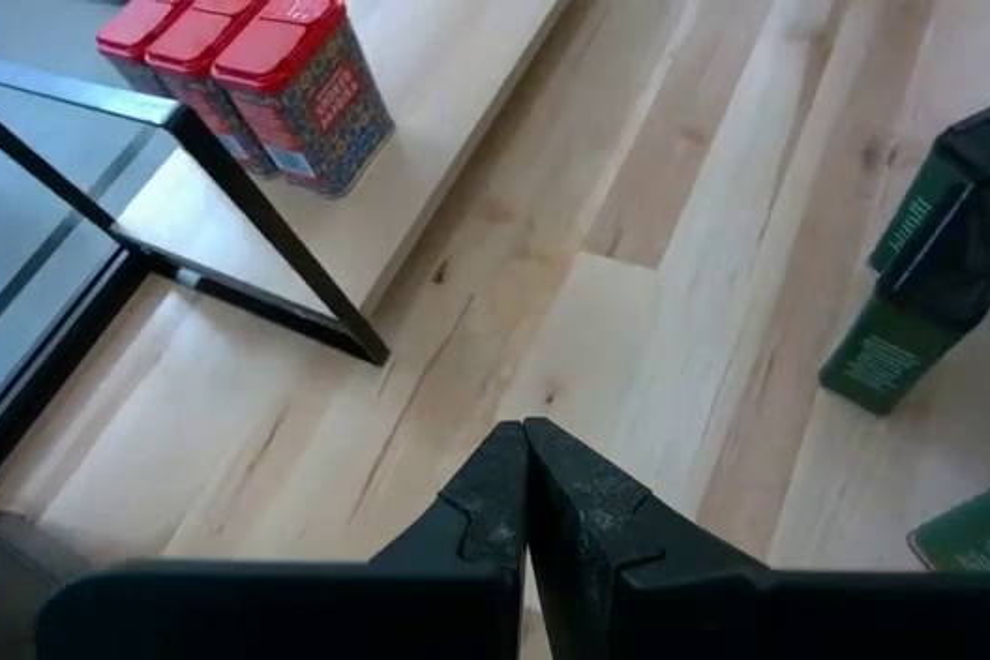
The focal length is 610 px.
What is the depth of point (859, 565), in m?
0.239
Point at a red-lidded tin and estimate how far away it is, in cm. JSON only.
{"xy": [291, 68], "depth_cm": 28.1}
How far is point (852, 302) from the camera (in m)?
0.290
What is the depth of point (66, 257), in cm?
176.0
